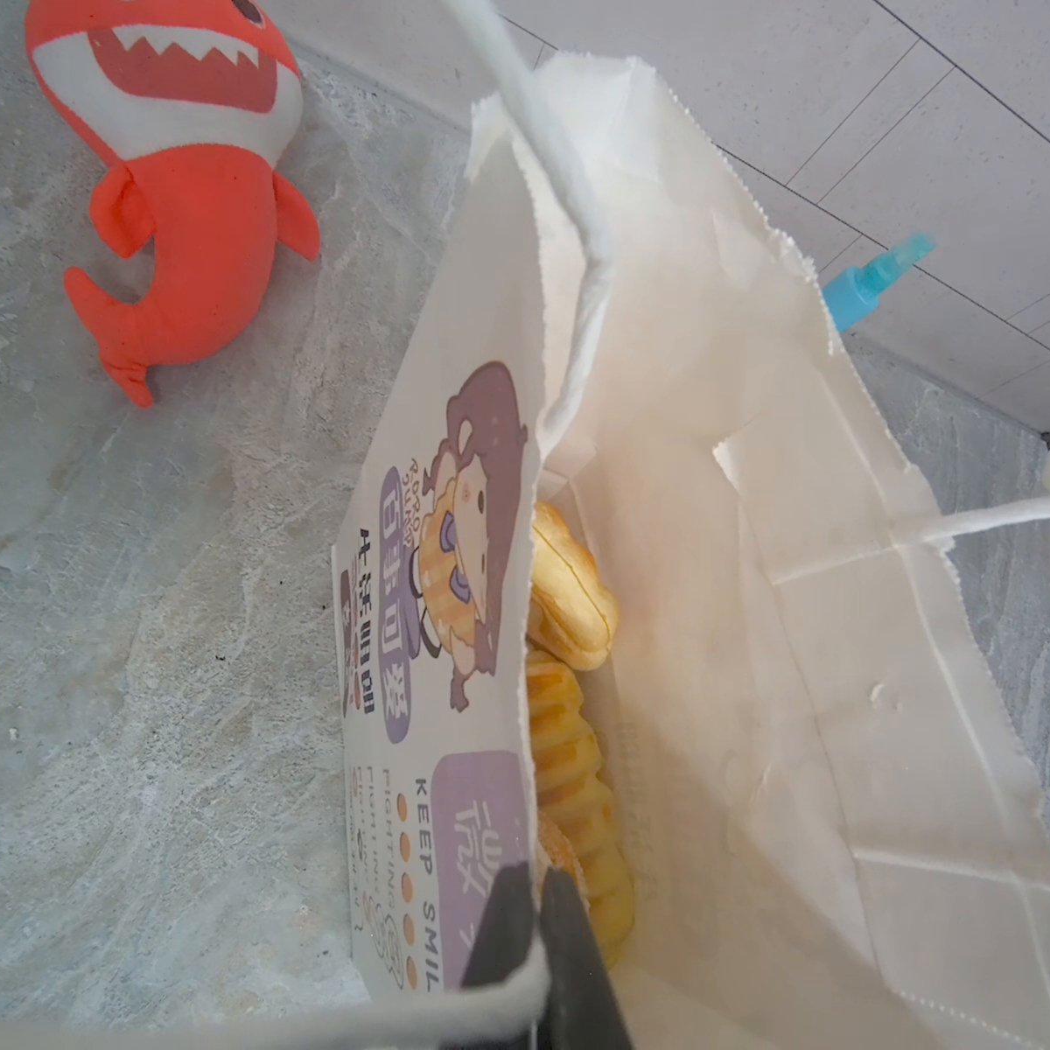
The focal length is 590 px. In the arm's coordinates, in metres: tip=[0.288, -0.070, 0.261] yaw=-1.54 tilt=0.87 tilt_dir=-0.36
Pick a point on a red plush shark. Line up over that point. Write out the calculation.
Red plush shark: pixel (169, 81)
Where the gripper would land: (443, 856)
Error right in the picture ≈ -0.114 m
Error up in the picture ≈ 0.315 m
Picture right, in the arm's axes = (cos(yaw), sin(yaw)) = (cos(-1.54), sin(-1.54)) = (0.031, -1.000)
Picture up, in the arm's axes = (-sin(yaw), cos(yaw)) = (1.000, 0.031)
Move = error right · picture right + error up · picture up = -0.114 · (0.031, -1.000) + 0.315 · (1.000, 0.031) = (0.311, 0.124) m
New position = tip + move = (0.288, -0.070) + (0.311, 0.124) = (0.599, 0.054) m
Length of the move = √(0.311² + 0.124²) = 0.335 m
Lined up to begin with (within 0.02 m)? 0.335 ≥ 0.02, so no
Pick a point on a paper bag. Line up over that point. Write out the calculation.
Paper bag: pixel (822, 774)
Where the gripper would land: (443, 856)
Error right in the picture ≈ 0.138 m
Error up in the picture ≈ 0.014 m
Picture right, in the arm's axes = (cos(yaw), sin(yaw)) = (cos(-1.54), sin(-1.54)) = (0.031, -1.000)
Picture up, in the arm's axes = (-sin(yaw), cos(yaw)) = (1.000, 0.031)
Move = error right · picture right + error up · picture up = 0.138 · (0.031, -1.000) + 0.014 · (1.000, 0.031) = (0.018, -0.138) m
New position = tip + move = (0.288, -0.070) + (0.018, -0.138) = (0.306, -0.208) m
Length of the move = √(0.018² + (-0.138)²) = 0.139 m
Lined up to begin with (within 0.02 m)? 0.139 ≥ 0.02, so no
